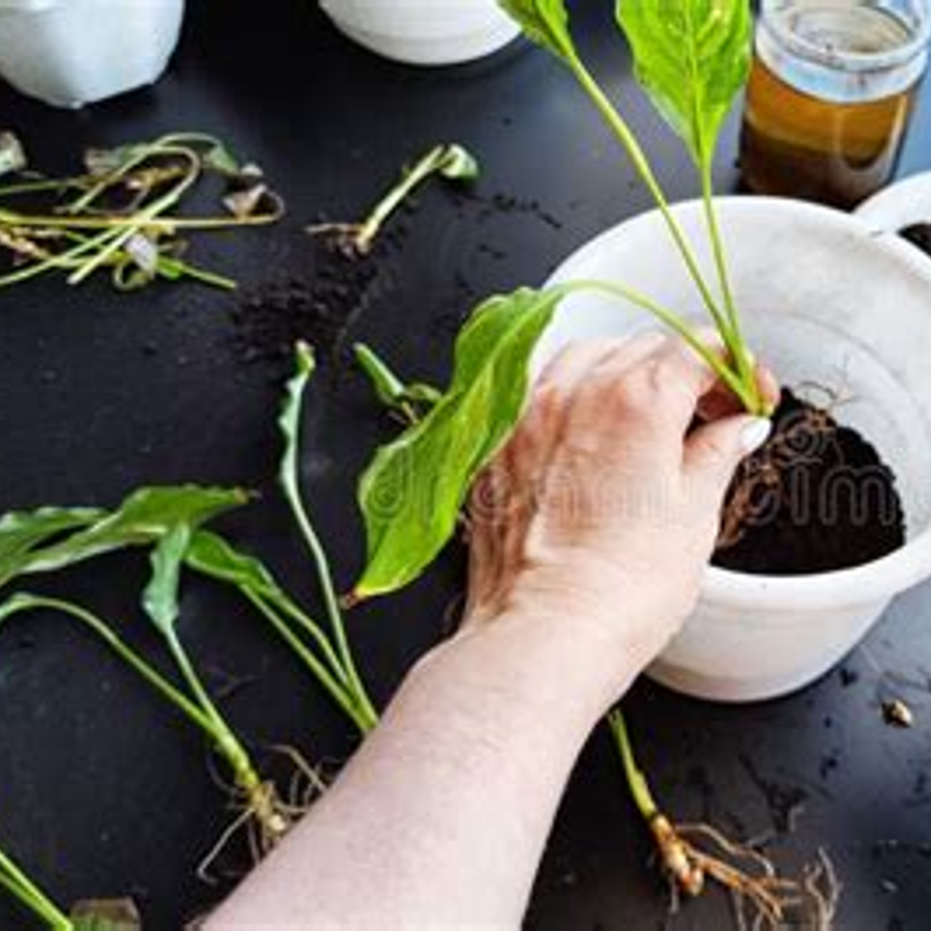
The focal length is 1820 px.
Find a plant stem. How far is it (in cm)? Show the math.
Location: (309, 530)
Endpoints: (299, 344), (362, 705)
Size in pixels = √((362 - 299)² + (705 - 344)²) = 366 px
Physical size ≈ 14.4 cm
Distance from the camera = focal length · physical size / size in pixels = 1820 · 14.4 / 366 = 71.6 cm
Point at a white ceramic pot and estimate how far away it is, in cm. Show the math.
Location: (845, 351)
Endpoints: (796, 201), (838, 659)
Size in pixels = √((838 - 796)² + (659 - 201)²) = 460 px
Physical size ≈ 16.8 cm
Distance from the camera = focal length · physical size / size in pixels = 1820 · 16.8 / 460 = 66.5 cm
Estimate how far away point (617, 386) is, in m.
0.600
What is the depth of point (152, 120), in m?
0.848
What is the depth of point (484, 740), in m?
0.530
